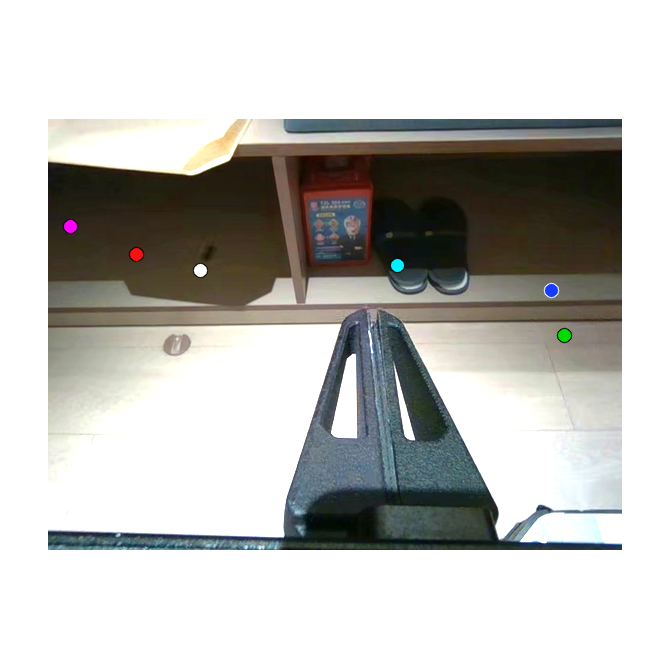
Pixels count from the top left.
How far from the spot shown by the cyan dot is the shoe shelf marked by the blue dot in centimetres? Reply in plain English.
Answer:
Looks like 33.3cm.
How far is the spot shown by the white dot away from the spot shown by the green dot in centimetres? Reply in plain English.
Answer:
The distance is about 82.0cm.
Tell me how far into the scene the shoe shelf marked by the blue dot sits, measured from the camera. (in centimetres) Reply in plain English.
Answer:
I'd estimate 82.1cm.
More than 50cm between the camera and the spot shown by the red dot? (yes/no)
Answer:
yes
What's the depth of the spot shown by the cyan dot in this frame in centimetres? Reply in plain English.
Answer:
Roughly 82.9cm from the viewpoint.
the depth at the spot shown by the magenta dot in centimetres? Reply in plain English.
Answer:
It's about 95.8cm away.
